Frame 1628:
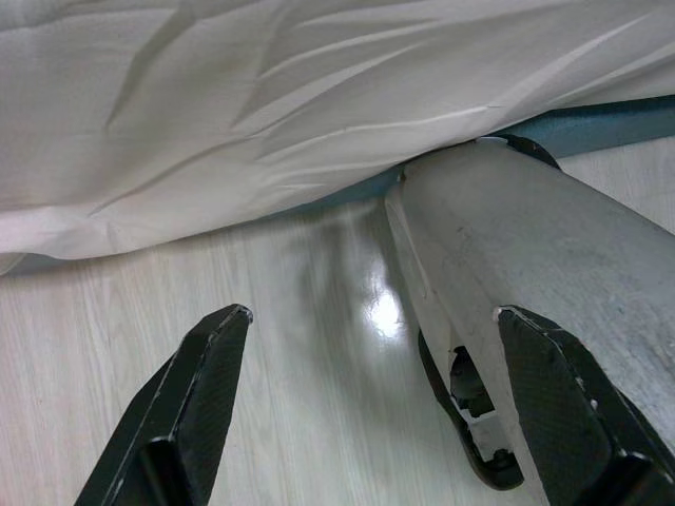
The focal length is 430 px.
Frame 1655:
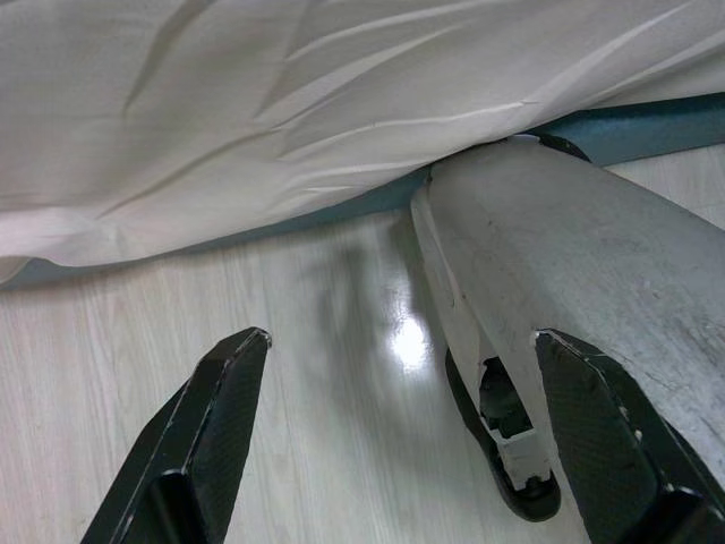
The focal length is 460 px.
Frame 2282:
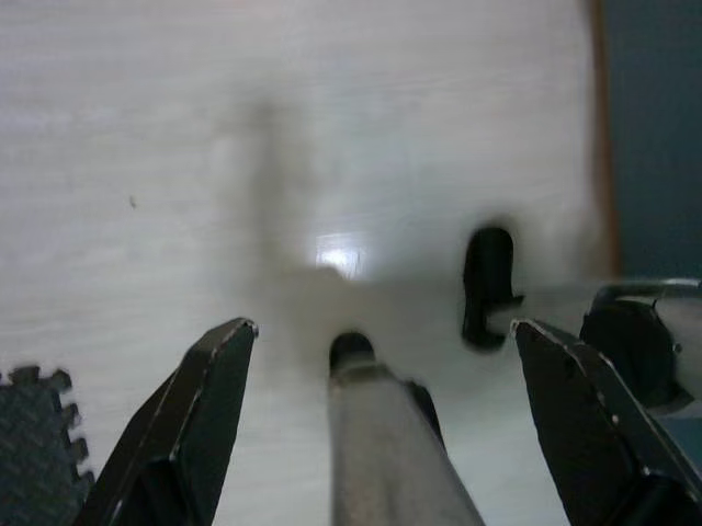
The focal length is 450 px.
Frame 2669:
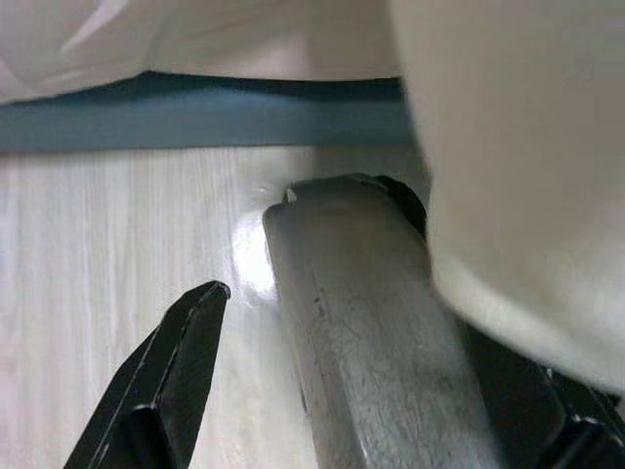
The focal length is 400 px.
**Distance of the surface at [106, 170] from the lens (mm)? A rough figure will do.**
The camera is 525 mm from the surface at [106, 170].

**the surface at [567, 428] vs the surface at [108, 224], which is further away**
the surface at [108, 224]

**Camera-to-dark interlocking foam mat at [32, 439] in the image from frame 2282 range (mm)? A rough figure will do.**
That's 572 mm.

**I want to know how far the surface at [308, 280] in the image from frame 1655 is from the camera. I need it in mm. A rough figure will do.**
About 539 mm.

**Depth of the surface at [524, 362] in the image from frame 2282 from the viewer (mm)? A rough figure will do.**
The surface at [524, 362] in the image from frame 2282 sits about 113 mm away.

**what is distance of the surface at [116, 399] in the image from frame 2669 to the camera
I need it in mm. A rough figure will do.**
71 mm, roughly.

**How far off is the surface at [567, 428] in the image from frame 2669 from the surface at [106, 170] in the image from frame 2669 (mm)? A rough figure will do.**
My estimate is 570 mm.

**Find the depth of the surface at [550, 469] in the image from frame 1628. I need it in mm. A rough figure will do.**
I'd estimate 83 mm.

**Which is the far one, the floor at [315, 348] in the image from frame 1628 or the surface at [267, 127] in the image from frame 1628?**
The floor at [315, 348] in the image from frame 1628, I'd say.

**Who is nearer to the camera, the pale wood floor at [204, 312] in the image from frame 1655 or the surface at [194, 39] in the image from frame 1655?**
That's the surface at [194, 39] in the image from frame 1655.

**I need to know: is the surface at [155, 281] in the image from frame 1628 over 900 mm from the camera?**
no

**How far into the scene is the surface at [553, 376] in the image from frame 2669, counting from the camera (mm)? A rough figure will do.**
I'd estimate 71 mm.

